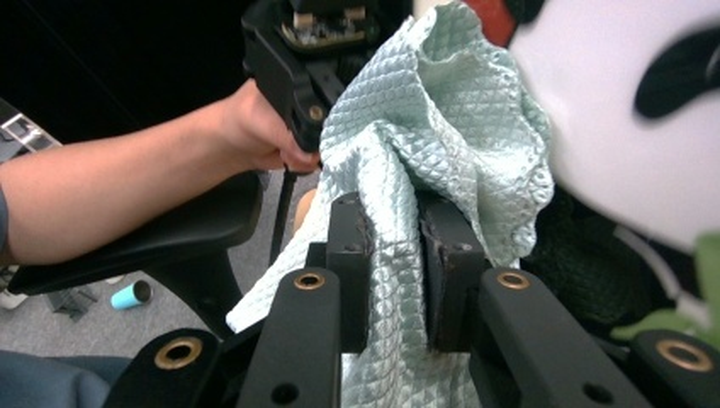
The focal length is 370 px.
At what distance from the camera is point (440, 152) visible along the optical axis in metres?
0.089

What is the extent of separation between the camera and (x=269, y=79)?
6.43 inches

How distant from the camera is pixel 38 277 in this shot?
13.04 inches

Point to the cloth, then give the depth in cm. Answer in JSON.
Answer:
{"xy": [432, 109], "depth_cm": 8.9}

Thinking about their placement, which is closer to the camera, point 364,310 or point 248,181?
point 364,310

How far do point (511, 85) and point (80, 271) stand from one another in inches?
14.85

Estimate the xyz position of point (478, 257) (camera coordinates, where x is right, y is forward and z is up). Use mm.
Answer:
(24, 74, -11)

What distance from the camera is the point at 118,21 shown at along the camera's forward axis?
3.165ft

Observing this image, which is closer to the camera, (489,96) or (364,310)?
(364,310)

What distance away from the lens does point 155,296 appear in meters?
1.275

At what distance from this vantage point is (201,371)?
0.053 meters

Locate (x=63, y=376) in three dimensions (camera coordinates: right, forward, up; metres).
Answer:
(-0.219, 0.272, -0.128)

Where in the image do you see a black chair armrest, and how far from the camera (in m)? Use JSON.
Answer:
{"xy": [170, 233], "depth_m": 0.306}

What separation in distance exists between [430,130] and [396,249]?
0.101 feet

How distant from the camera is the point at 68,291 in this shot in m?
1.330

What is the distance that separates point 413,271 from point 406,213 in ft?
0.045

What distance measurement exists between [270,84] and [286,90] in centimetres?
1.4

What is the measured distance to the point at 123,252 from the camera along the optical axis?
30.9 cm
